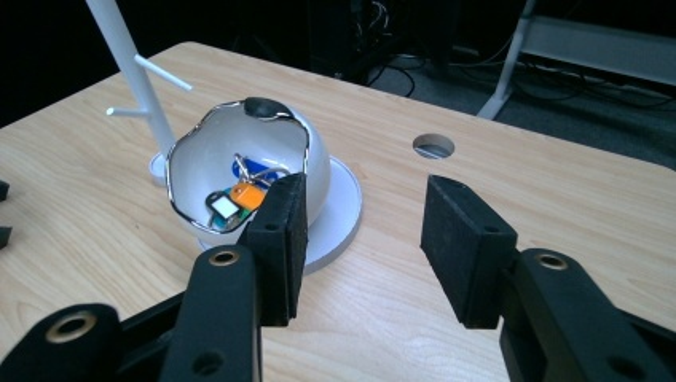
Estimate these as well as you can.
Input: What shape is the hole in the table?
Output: Round
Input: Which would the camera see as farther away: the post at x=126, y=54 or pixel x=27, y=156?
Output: pixel x=27, y=156
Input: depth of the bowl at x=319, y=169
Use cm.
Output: 26.8
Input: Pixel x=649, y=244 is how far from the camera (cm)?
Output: 30.9
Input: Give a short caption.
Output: Gripper near a white bowl of key tags
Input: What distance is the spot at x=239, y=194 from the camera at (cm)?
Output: 31.6
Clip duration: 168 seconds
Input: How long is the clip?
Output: 168 seconds
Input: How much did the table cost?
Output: Can't tell from the photo
